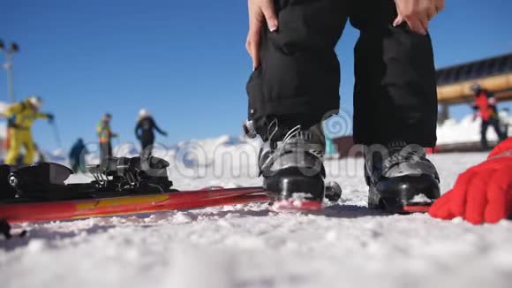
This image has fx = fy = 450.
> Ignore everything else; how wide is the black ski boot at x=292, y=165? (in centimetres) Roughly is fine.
12
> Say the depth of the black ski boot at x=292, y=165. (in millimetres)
810
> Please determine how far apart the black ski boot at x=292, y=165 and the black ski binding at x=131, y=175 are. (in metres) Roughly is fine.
0.36
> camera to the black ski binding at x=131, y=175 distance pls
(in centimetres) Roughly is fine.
96
